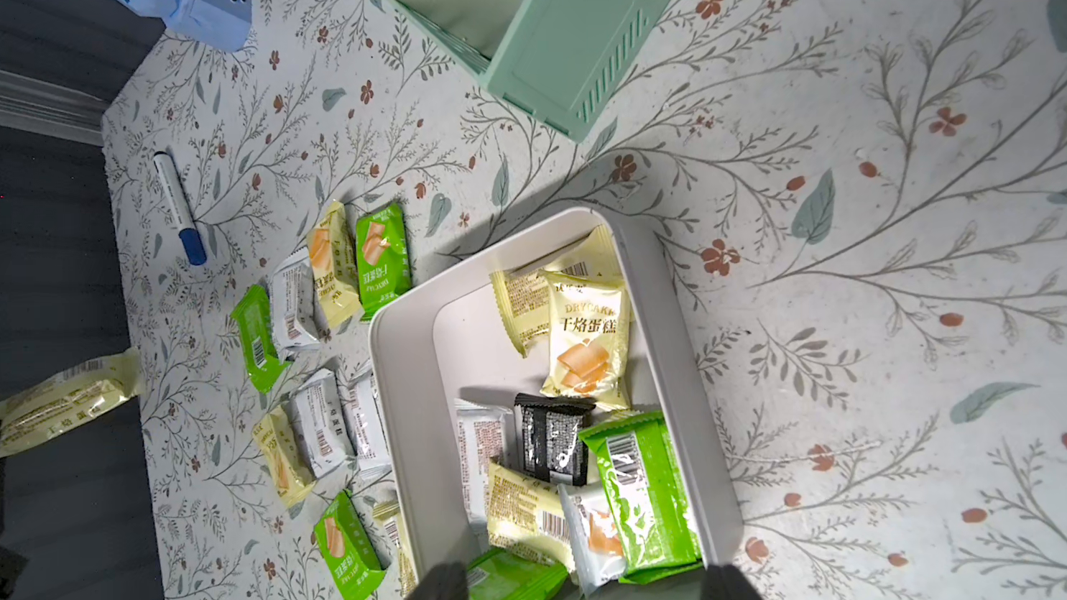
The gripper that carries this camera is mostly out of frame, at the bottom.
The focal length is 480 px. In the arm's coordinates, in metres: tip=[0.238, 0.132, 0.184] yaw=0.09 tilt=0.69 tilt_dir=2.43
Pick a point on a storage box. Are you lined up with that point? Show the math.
Storage box: at (405, 414)
Going straight down, the gripper lands at: (762, 424)
Offset right in the image ≈ -0.218 m
Offset up in the image ≈ -0.010 m (measured in the arm's xy plane; from this camera angle, the point appears above the landing spot)
Image right, in the arm's axes = (cos(yaw), sin(yaw)) = (cos(0.09), sin(0.09)) = (0.996, 0.090)
Image up, in the arm's axes = (-sin(yaw), cos(yaw)) = (-0.090, 0.996)
Move = offset right * image right + offset up * image up = -0.218 * (0.996, 0.090) + (-0.010) * (-0.090, 0.996) = (-0.216, -0.030) m
Goal = tip + move = (0.238, 0.132) + (-0.216, -0.030) = (0.022, 0.102) m
Distance to move = sqrt((-0.216)^2 + (-0.030)^2) = 0.218 m
Lined up (within 0.02 m)? 0.218 >= 0.02, so no
